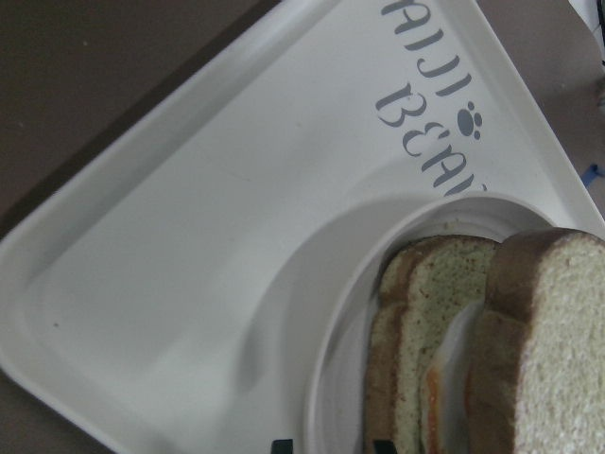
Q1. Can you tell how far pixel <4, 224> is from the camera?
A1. 0.14 m.

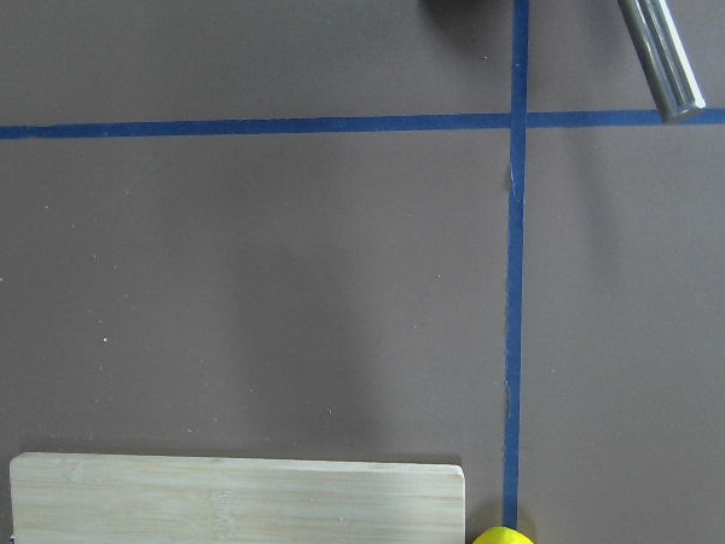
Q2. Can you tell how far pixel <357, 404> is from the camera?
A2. 0.40 m.

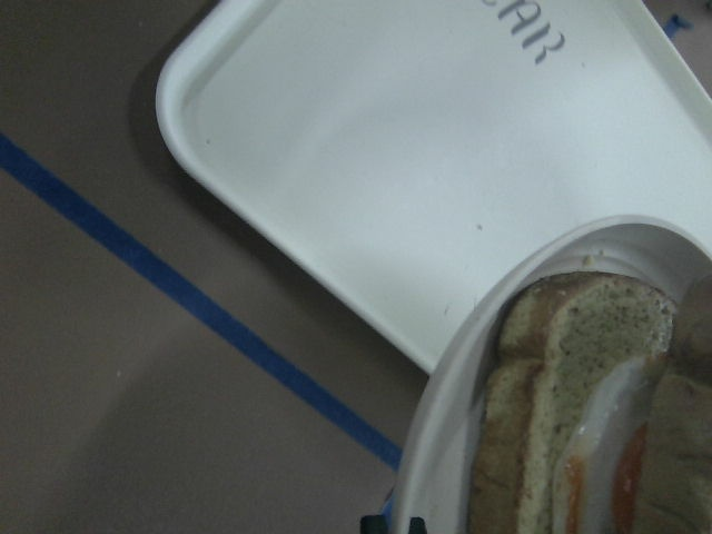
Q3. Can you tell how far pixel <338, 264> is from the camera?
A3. 0.24 m.

